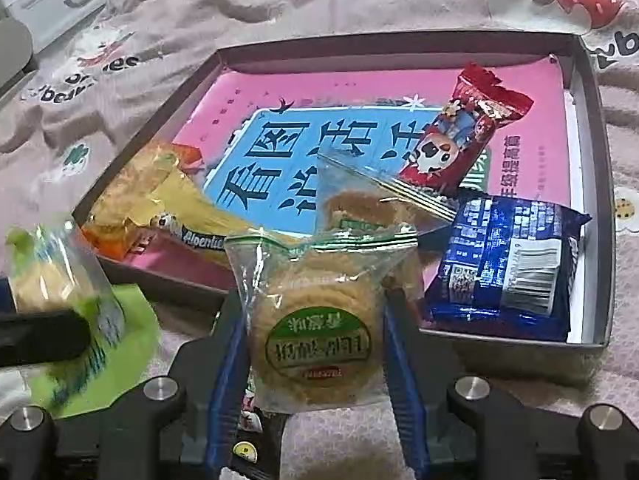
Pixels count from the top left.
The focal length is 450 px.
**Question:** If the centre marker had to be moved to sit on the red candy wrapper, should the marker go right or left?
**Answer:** right

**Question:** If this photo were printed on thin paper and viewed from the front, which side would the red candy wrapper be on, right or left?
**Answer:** right

